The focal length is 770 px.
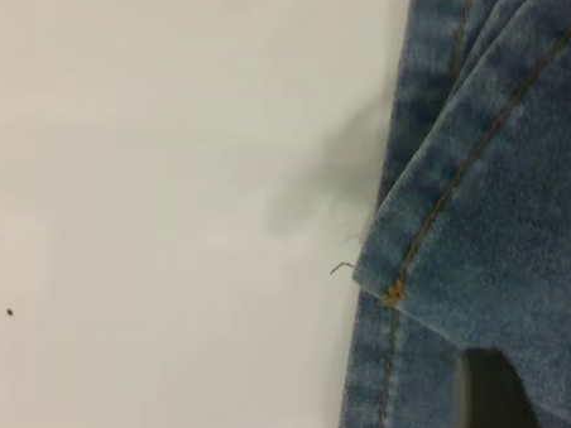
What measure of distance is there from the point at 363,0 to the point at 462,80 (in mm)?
40

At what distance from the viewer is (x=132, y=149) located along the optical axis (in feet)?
0.842

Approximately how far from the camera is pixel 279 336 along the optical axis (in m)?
0.252

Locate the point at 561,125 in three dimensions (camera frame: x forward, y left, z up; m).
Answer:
(0.196, -0.071, 0.023)

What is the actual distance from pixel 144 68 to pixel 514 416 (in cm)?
18.3

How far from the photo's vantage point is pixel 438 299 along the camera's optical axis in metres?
0.209

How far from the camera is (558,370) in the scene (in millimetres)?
202

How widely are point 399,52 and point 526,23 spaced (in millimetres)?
40

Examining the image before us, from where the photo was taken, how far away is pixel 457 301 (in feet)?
0.678

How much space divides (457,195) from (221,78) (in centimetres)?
8.5

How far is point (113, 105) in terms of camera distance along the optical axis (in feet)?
0.840

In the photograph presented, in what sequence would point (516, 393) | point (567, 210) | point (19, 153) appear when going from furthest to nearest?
point (19, 153) > point (567, 210) > point (516, 393)

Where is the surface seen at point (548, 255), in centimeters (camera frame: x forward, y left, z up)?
(19.6, -6.8, -1.1)

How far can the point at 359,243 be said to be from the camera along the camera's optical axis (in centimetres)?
23.7

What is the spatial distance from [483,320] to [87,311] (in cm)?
13.8

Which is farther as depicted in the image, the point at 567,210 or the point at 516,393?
the point at 567,210

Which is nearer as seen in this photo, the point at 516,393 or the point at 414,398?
the point at 516,393

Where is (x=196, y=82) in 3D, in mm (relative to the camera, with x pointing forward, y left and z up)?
(247, 28, 41)

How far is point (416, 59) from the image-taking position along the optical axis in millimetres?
220

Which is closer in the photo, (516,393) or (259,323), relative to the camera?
(516,393)

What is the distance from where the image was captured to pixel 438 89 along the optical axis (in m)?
0.220

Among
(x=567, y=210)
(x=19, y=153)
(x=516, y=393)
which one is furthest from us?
(x=19, y=153)

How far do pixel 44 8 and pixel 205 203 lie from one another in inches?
3.22
